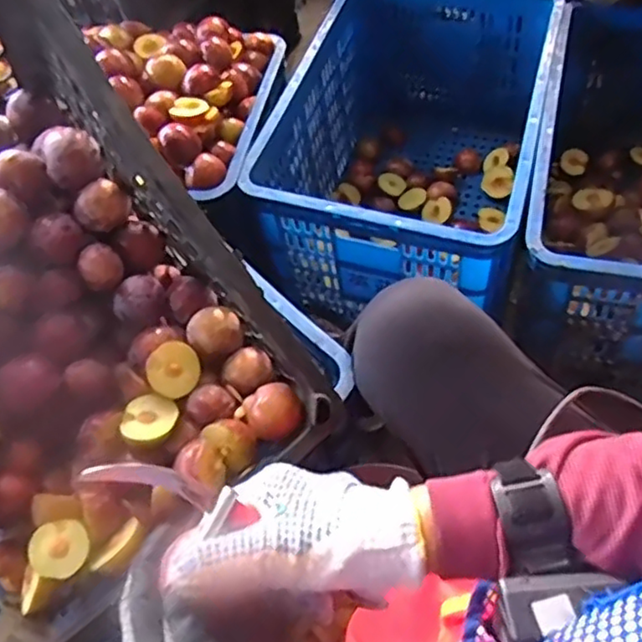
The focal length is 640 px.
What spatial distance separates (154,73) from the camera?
34.35 inches

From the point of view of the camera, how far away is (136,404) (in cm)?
60.8

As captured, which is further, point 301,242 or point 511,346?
point 301,242

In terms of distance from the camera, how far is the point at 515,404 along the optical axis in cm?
51.2

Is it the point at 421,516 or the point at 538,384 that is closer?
the point at 421,516

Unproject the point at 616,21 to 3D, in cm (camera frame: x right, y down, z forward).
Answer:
(48.7, -49.3, 100.1)

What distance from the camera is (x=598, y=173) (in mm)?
1143

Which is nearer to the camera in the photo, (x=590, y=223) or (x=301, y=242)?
(x=301, y=242)

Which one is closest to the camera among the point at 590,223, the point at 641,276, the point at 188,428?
the point at 188,428

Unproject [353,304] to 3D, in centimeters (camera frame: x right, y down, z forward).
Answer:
(5.2, -2.7, 100.0)

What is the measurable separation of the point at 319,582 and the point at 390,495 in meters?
0.066

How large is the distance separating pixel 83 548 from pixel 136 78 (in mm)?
624

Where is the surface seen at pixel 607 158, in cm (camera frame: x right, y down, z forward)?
(53.5, -30.3, 115.2)

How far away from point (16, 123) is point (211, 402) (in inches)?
15.00

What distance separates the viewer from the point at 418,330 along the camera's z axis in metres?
0.520

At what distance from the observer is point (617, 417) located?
20.01 inches

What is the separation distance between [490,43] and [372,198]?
348 mm

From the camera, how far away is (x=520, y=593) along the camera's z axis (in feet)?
1.113

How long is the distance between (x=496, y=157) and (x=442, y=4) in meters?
0.295

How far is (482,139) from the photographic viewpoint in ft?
4.145

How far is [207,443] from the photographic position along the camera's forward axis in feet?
1.948

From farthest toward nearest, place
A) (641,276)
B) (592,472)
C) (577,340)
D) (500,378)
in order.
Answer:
(577,340)
(641,276)
(500,378)
(592,472)

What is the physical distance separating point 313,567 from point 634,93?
1.083m
